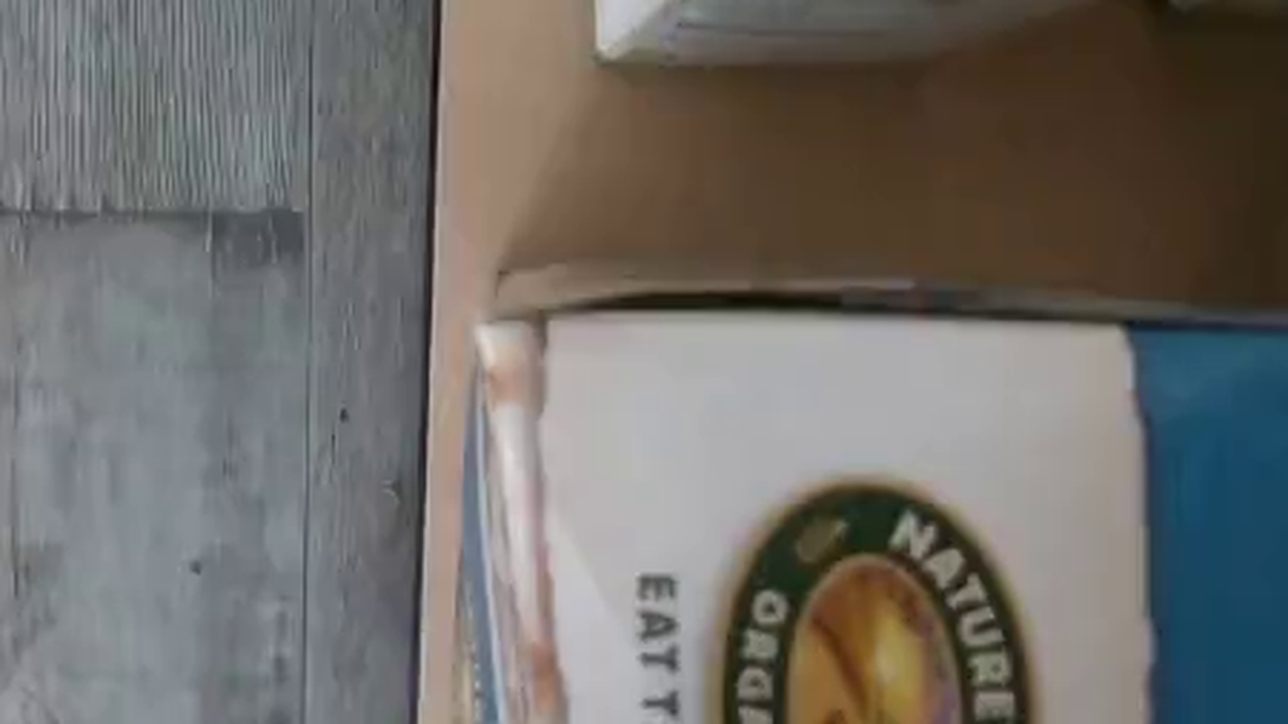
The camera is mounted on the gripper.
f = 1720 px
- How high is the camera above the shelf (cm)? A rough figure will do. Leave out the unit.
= 32
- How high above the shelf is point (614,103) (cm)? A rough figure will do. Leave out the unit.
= 0
